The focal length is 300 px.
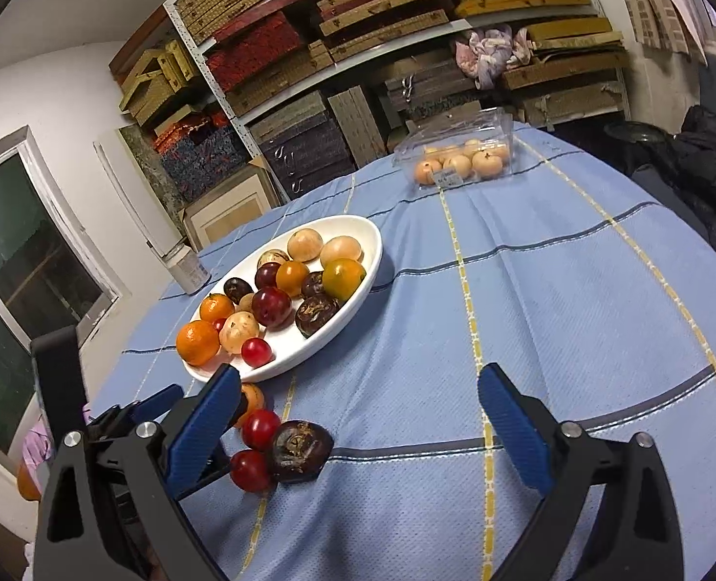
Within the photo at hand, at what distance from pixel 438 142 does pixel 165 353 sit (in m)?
0.518

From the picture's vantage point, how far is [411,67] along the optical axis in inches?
40.26

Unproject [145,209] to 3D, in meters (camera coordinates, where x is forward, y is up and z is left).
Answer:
(1.332, 0.446, 1.189)

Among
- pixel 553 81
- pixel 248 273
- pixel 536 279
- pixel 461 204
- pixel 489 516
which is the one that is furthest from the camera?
pixel 553 81

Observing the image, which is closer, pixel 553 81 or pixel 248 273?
pixel 248 273

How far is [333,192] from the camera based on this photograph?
58.8 cm

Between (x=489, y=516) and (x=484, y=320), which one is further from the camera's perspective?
(x=484, y=320)

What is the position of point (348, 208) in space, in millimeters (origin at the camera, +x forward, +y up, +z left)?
(489, 137, 16)

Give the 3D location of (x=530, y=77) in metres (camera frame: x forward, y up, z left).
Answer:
(0.821, 0.845, -0.689)

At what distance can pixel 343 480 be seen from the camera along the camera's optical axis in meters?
0.158

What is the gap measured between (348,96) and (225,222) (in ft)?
2.917

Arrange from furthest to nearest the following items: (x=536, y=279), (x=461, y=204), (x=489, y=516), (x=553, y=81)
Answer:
1. (x=553, y=81)
2. (x=461, y=204)
3. (x=536, y=279)
4. (x=489, y=516)

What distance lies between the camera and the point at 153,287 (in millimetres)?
1340

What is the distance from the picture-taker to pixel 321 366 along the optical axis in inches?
9.60

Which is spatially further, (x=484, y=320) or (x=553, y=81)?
(x=553, y=81)

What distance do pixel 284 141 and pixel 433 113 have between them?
709 millimetres

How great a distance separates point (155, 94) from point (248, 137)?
0.697 metres

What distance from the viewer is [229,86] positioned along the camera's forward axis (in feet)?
3.351

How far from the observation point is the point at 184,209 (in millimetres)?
1492

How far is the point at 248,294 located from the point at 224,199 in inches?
50.19

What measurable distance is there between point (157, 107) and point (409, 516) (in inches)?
76.26

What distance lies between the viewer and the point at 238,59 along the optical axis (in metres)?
0.930

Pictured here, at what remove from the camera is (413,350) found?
0.706ft
